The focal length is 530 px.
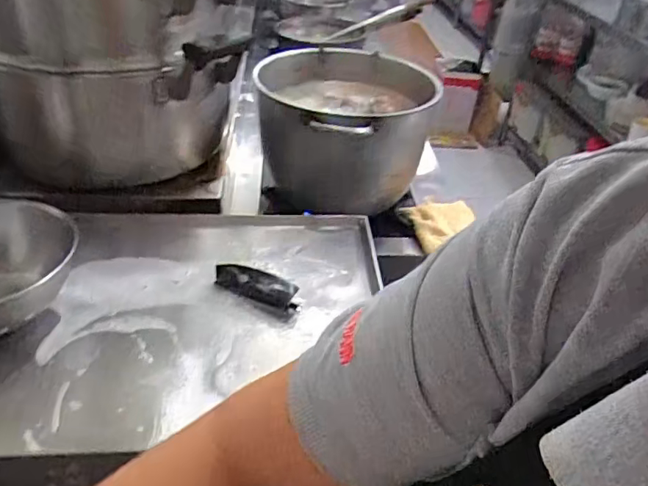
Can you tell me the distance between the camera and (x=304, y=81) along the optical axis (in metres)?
1.090

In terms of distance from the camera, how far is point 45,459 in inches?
19.47

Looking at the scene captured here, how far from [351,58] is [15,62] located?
2.131 feet

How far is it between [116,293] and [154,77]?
0.969 feet

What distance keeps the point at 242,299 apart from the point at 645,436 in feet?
1.866

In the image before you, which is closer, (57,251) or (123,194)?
(57,251)

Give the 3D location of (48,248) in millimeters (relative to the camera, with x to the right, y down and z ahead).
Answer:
(-354, 7, 686)

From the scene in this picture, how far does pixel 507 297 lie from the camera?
20.4cm

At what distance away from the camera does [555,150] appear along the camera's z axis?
2.357m

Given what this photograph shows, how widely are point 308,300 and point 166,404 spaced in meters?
0.217

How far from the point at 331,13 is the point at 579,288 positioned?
183.8 centimetres

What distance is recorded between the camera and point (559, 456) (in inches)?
6.22

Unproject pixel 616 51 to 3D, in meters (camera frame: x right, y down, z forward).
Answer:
(1.319, -0.868, 2.415)

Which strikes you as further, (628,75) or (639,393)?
(628,75)

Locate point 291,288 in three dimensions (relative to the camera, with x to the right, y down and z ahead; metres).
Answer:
(-0.040, 0.056, 0.659)

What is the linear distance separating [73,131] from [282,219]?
1.048 ft

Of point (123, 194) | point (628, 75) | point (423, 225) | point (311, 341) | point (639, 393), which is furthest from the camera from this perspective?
point (628, 75)

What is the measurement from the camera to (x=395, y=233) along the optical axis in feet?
3.128

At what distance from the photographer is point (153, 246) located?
2.494 feet

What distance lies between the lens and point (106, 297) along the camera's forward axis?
26.21 inches

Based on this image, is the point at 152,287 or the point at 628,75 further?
the point at 628,75

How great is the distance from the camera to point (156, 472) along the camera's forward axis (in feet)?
0.970

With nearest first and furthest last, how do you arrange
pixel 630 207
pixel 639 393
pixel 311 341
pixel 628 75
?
pixel 639 393
pixel 630 207
pixel 311 341
pixel 628 75
